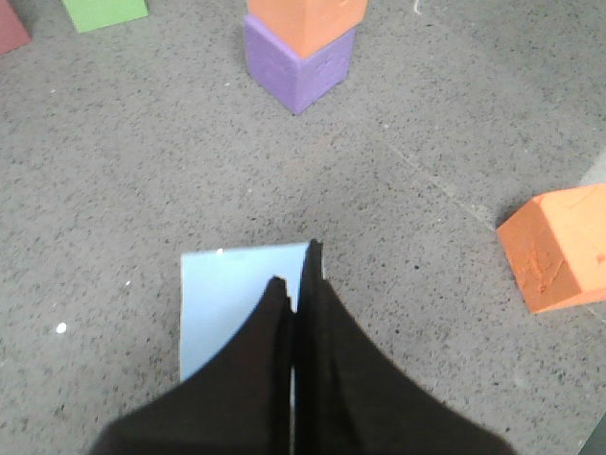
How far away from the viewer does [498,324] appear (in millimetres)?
316

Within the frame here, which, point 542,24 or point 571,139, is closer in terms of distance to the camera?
point 571,139

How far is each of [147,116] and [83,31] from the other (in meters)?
0.103

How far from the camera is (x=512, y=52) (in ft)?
1.340

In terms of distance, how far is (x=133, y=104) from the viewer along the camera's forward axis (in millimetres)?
367

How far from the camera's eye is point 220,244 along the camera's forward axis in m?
0.327

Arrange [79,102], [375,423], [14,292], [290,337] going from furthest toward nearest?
[79,102] > [14,292] > [290,337] > [375,423]

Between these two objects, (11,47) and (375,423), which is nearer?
(375,423)

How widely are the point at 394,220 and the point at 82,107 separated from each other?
25.4cm

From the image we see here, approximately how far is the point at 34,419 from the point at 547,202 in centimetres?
32.9

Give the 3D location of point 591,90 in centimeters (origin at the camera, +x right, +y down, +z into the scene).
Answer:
(24.4, -11.6, 39.7)

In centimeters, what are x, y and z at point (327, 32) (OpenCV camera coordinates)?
(1.6, -13.0, 30.9)

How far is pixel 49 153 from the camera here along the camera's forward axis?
1.138ft

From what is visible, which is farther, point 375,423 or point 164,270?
point 164,270

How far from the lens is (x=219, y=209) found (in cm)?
33.7

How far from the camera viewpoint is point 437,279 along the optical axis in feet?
1.069

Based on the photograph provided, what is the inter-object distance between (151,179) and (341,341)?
0.287 m

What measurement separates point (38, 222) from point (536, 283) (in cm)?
33.4

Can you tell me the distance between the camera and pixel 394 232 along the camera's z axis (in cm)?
33.8

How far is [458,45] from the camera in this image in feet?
1.339

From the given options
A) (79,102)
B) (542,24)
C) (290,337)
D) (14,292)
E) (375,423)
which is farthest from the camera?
(542,24)

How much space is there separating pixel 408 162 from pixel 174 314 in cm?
20.2

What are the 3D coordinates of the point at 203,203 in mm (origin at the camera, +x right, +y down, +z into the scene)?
(-71, -17, 338)
